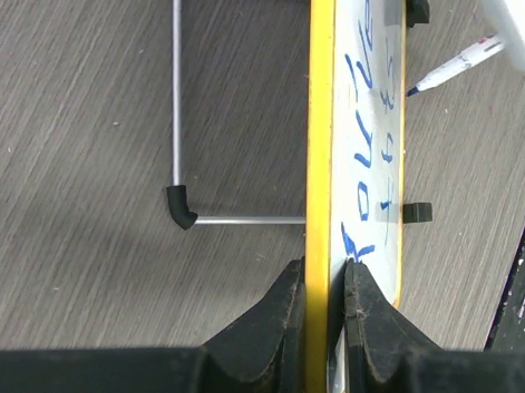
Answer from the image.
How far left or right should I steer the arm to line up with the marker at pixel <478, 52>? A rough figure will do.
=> Right by 8 centimetres.
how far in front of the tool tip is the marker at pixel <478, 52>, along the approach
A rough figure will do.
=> Around 14 centimetres.
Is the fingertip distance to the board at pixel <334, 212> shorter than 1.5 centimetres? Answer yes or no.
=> No.
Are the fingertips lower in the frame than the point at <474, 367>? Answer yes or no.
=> No.
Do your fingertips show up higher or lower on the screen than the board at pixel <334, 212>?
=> Lower.
